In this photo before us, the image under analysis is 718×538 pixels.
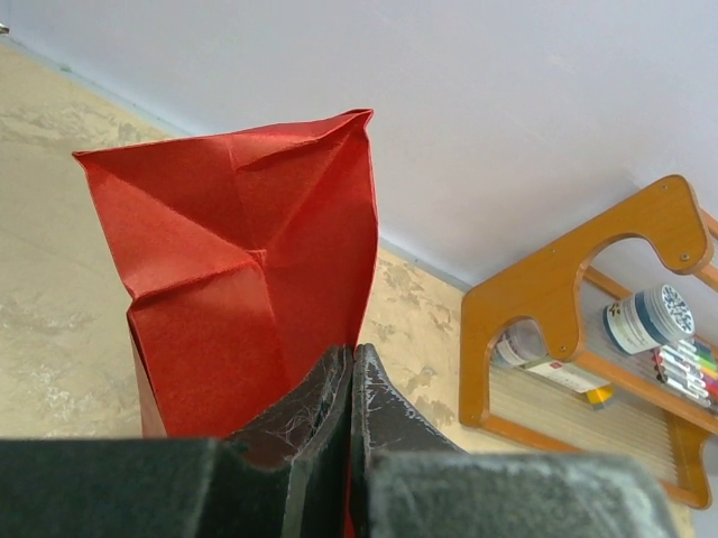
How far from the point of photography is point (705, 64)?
0.391m

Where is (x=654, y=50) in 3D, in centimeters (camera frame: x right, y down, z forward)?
(24.7, -18.2, 39.2)

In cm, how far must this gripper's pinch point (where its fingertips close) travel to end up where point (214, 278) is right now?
5.1

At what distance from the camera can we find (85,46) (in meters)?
0.491

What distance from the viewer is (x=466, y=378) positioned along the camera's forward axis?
591 millimetres

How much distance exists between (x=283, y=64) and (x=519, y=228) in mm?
332

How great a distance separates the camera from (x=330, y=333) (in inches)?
6.16

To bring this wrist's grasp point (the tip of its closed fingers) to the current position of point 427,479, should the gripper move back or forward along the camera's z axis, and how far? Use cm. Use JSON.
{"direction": "back", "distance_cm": 11.7}

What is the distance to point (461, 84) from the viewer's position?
45.0 cm

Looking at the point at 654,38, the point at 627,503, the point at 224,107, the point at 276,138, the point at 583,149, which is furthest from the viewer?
the point at 224,107

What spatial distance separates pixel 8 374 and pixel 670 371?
66.4 cm

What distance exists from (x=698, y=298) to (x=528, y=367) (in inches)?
9.65

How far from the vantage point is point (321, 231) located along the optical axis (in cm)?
14.9

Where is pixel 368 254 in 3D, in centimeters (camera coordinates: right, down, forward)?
(0.3, -0.4, 14.7)

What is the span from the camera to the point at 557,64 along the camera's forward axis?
41.7cm

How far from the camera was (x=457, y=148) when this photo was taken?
20.10 inches

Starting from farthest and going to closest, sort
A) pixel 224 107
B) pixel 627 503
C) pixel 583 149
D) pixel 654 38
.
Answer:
1. pixel 224 107
2. pixel 583 149
3. pixel 654 38
4. pixel 627 503

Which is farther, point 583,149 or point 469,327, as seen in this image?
point 469,327

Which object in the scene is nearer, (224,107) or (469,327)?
(224,107)

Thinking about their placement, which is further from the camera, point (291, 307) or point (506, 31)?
point (506, 31)

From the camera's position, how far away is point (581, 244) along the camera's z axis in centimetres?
51.6

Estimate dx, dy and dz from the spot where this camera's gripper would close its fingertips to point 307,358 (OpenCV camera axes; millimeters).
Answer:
(-16, 4, 13)

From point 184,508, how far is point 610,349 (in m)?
0.591

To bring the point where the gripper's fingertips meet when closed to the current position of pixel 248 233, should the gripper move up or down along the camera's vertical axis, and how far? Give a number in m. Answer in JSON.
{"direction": "up", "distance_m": 0.036}

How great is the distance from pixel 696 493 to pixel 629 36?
0.717m

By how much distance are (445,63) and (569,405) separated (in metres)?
0.513

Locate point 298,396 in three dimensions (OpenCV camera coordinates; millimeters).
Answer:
(-12, 26, 99)
